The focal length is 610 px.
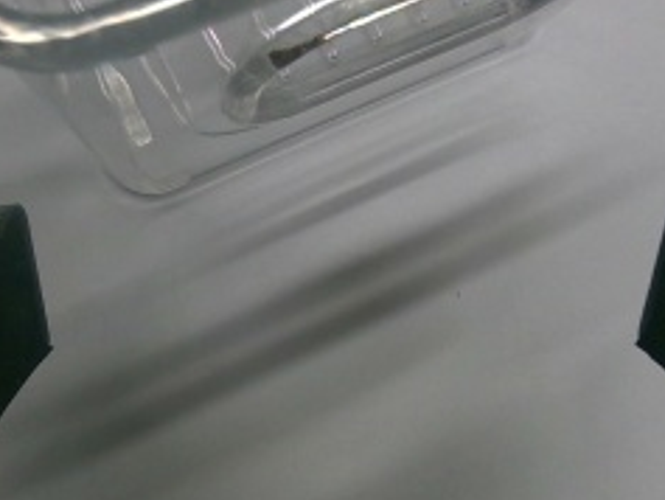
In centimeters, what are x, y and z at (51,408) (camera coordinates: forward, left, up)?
(10.6, 5.0, -2.8)

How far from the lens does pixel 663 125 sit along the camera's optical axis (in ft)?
0.44

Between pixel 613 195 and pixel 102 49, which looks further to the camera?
pixel 613 195

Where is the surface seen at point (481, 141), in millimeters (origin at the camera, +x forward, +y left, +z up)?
(127, -31, 22)

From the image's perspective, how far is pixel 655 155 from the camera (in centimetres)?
13.4

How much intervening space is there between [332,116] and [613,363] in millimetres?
78

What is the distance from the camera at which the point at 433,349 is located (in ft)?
0.40

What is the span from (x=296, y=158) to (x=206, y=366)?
43mm

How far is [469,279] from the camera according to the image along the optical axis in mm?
124

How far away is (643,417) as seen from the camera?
5.12 inches

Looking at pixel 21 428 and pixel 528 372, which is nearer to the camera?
pixel 21 428

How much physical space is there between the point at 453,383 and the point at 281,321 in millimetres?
37

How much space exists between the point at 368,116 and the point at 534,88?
3.7cm

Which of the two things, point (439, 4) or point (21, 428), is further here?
point (439, 4)

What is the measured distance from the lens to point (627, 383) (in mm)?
130

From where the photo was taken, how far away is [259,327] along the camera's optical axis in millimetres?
115

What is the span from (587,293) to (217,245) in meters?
0.08

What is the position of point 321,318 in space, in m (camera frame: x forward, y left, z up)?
(0.117, 0.002, -0.013)

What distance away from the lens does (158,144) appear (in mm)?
113

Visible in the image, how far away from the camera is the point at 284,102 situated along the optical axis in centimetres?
11.8
